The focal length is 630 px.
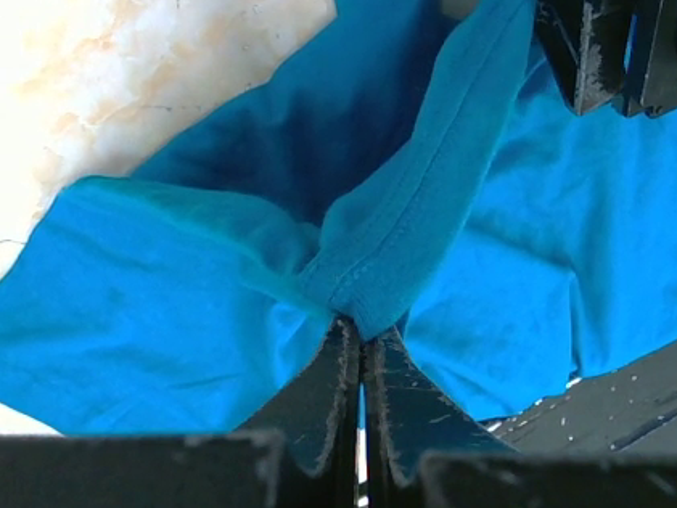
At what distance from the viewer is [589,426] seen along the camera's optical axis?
1.314ft

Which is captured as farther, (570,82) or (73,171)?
(73,171)

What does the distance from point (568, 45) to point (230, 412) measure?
238 mm

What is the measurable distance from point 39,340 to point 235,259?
105 mm

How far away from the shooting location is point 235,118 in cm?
30.2

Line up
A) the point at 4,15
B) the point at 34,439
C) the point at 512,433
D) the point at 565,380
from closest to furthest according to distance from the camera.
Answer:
the point at 34,439
the point at 4,15
the point at 565,380
the point at 512,433

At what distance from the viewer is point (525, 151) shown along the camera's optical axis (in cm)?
33.6

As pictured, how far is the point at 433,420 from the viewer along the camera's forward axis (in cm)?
8.5

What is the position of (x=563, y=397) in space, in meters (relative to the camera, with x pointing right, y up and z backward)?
(0.143, -0.091, -0.393)

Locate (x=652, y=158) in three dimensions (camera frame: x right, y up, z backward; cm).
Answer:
(18.1, 5.5, -35.3)

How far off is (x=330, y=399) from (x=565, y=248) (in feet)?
0.950

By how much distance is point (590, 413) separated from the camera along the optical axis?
39.9 centimetres

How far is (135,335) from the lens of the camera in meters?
0.316

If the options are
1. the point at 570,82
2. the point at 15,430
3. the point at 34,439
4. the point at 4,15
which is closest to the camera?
the point at 34,439

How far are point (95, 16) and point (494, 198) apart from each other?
0.217m

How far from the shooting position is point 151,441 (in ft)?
0.116

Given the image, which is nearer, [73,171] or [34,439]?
[34,439]

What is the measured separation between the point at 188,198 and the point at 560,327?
0.213m

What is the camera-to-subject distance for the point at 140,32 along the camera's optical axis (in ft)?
0.984

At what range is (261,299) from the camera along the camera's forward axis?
314mm

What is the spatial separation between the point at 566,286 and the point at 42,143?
0.282m

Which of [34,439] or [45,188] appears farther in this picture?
[45,188]

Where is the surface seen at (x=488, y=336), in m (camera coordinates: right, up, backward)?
(0.081, -0.045, -0.339)
